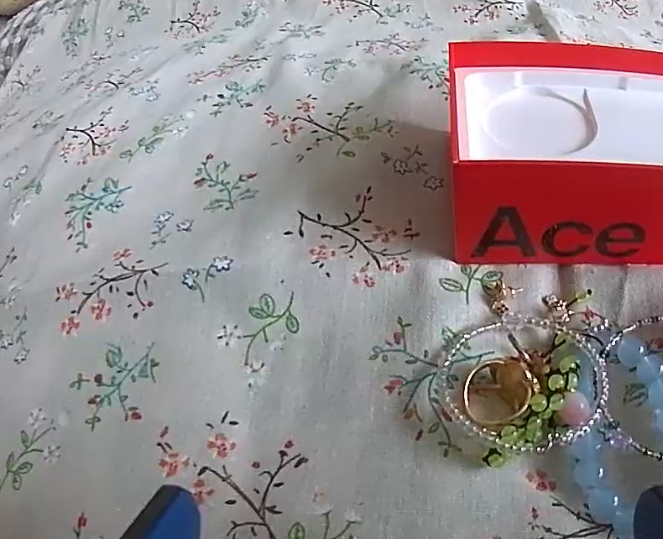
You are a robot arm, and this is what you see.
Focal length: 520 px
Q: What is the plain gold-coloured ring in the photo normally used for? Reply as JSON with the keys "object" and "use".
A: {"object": "gold-coloured ring", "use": "worn on a finger as jewellery"}
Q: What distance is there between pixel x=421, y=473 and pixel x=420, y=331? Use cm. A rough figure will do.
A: 6 cm
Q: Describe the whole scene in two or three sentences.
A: A pale cloth printed with small flowers and sprigs fills most of the view. On the right are an open red box with a white interior and, in front of it, a small pile of jewellery with clear, green and pale blue beads. Two dark blue tips of the gripper poke in along the bottom edge.
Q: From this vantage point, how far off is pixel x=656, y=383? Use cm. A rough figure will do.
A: 16 cm
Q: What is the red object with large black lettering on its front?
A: It is an open box with a white interior.
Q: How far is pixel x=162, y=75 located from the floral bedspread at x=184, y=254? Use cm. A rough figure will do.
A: 20 cm
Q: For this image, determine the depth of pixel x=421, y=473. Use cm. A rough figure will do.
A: 16 cm
